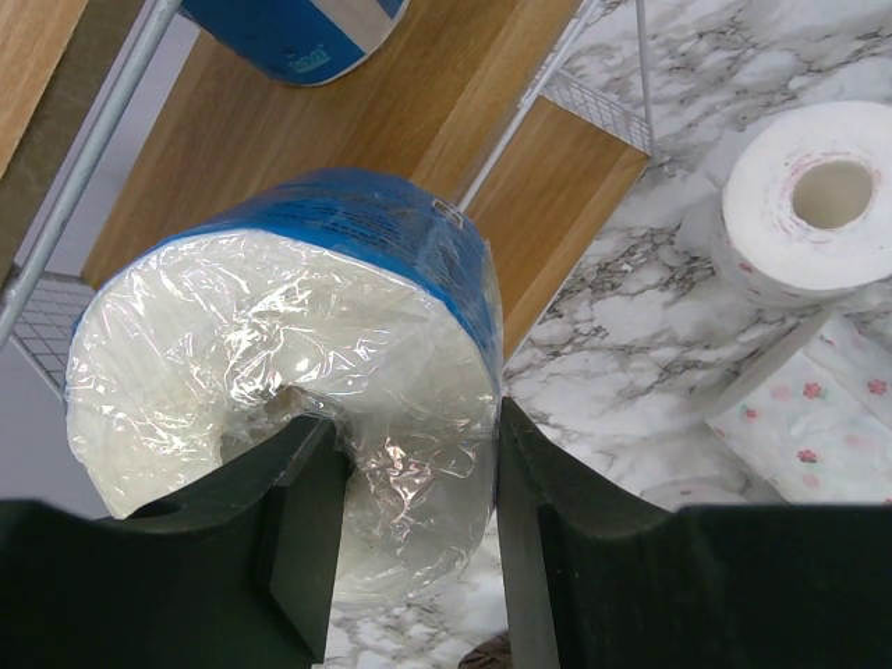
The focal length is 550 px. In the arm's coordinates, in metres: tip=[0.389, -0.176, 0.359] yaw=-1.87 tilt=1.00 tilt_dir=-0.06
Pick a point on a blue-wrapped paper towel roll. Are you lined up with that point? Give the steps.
Blue-wrapped paper towel roll: at (300, 350)
Spot straight below the gripper: (426, 409)
Error right in the picture ≈ -0.014 m
Error up in the picture ≈ 0.015 m
Picture right, in the arm's axes = (cos(yaw), sin(yaw)) = (cos(-1.87), sin(-1.87)) = (-0.295, -0.956)
Picture up, in the arm's axes = (-sin(yaw), cos(yaw)) = (0.956, -0.295)
Move = error right × picture right + error up × picture up = -0.014 × (-0.295, -0.956) + 0.015 × (0.956, -0.295) = (0.018, 0.009) m
Goal = tip + move = (0.389, -0.176) + (0.018, 0.009) = (0.407, -0.167) m
Length of the move = √(0.018² + 0.009²) = 0.02012 m
Lined up (within 0.02 m)? 0.02012 ≥ 0.02, so no
